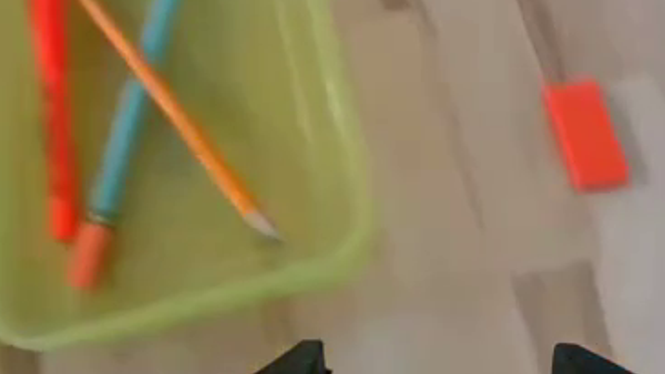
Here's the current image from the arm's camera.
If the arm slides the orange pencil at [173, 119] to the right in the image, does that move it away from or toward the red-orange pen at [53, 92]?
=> Away from
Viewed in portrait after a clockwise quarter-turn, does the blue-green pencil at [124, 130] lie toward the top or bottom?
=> Top
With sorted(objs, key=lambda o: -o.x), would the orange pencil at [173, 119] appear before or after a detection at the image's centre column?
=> After
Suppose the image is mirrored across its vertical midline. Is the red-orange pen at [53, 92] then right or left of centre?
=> Right
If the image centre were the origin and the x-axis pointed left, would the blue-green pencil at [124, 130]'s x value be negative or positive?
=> Positive
